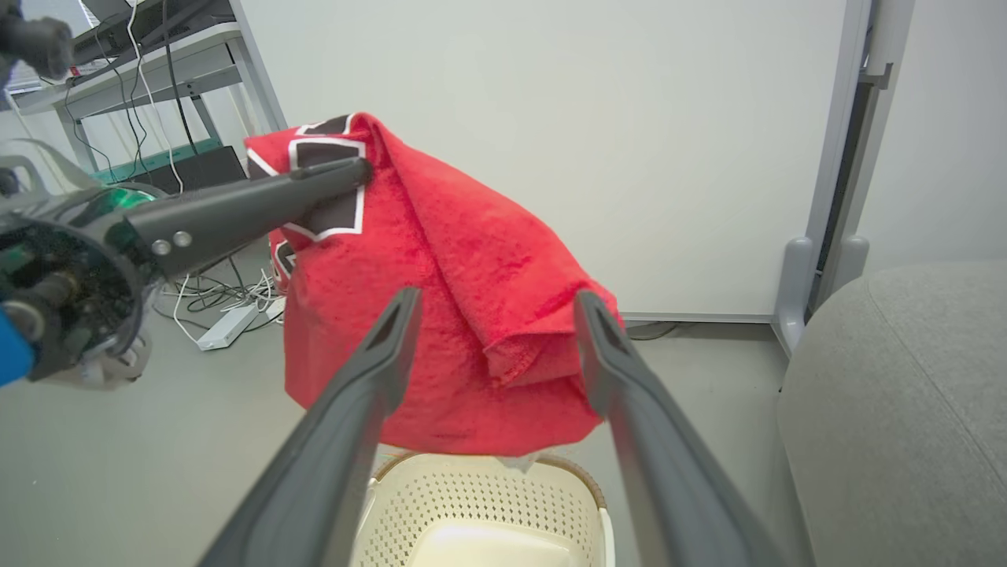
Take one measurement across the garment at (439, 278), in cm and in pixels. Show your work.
True size: about 12.0 cm
Edges: (418, 151), (469, 453)
Size in the image = sqrt((469 - 418)^2 + (453 - 151)^2) = 306 px
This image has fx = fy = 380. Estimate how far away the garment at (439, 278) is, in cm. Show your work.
Distance = focal length * true size / size in the image = 380 * 12.0 / 306 = 14.9 cm
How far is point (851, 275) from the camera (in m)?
0.64
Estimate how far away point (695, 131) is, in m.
0.59
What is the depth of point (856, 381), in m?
0.32
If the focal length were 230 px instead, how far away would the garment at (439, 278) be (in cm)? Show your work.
Distance = focal length * true size / size in the image = 230 * 12.0 / 306 = 9.0 cm
